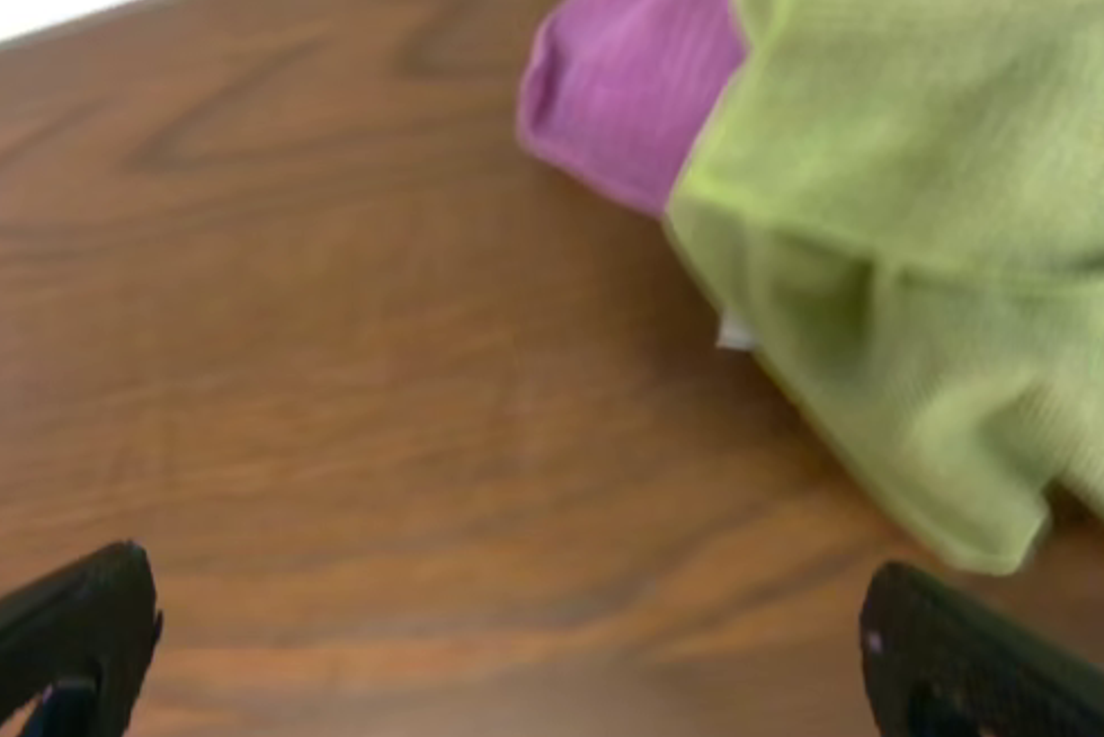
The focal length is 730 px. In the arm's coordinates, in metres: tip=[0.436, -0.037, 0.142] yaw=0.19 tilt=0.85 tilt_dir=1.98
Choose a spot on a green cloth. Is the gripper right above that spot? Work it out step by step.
Green cloth: at (954, 188)
Where the gripper would land: (617, 633)
Gap right in the image ≈ 0.099 m
Gap up in the image ≈ 0.108 m
Image right, in the arm's axes = (cos(yaw), sin(yaw)) = (cos(0.19), sin(0.19)) = (0.982, 0.189)
Image up, in the arm's axes = (-sin(yaw), cos(yaw)) = (-0.189, 0.982)
Move = gap right · image right + gap up · image up = 0.099 · (0.982, 0.189) + 0.108 · (-0.189, 0.982) = (0.077, 0.125) m
Goal = tip + move = (0.436, -0.037) + (0.077, 0.125) = (0.513, 0.088) m
Distance to move = √(0.077² + 0.125²) = 0.147 m
Lined up (within 0.02 m)? 0.147 ≥ 0.02, so no
